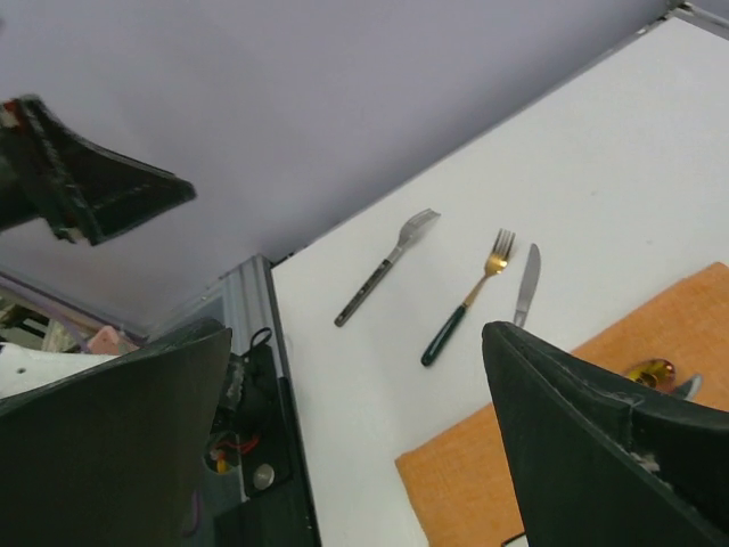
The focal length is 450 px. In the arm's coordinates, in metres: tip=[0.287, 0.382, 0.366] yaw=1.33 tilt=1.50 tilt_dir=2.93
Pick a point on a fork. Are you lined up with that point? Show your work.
Fork: at (497, 261)
Going straight down, the gripper lands at: (544, 493)
Offset right in the picture ≈ 0.003 m
Offset up in the picture ≈ 0.259 m
Picture right, in the arm's axes = (cos(yaw), sin(yaw)) = (cos(1.33), sin(1.33)) = (0.238, 0.971)
Picture up, in the arm's axes = (-sin(yaw), cos(yaw)) = (-0.971, 0.238)
Move = offset right × picture right + offset up × picture up = 0.003 × (0.238, 0.971) + 0.259 × (-0.971, 0.238) = (-0.251, 0.065) m
New position = tip + move = (0.287, 0.382) + (-0.251, 0.065) = (0.036, 0.447) m
Length of the move = √((-0.251)² + 0.065²) = 0.259 m
Lined up (within 0.02 m)? 0.259 ≥ 0.02, so no
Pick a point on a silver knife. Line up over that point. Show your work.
Silver knife: at (530, 279)
Going straight down, the gripper lands at: (544, 493)
Offset right in the picture ≈ 0.035 m (measured parallel to the ground, though from here the point appears left of the landing spot)
Offset up in the picture ≈ 0.224 m
Picture right, in the arm's axes = (cos(yaw), sin(yaw)) = (cos(1.33), sin(1.33)) = (0.238, 0.971)
Picture up, in the arm's axes = (-sin(yaw), cos(yaw)) = (-0.971, 0.238)
Move = offset right × picture right + offset up × picture up = 0.035 × (0.238, 0.971) + 0.224 × (-0.971, 0.238) = (-0.209, 0.087) m
New position = tip + move = (0.287, 0.382) + (-0.209, 0.087) = (0.078, 0.469) m
Length of the move = √((-0.209)² + 0.087²) = 0.226 m
Lined up before the move (within 0.02 m)? 0.226 ≥ 0.02, so no
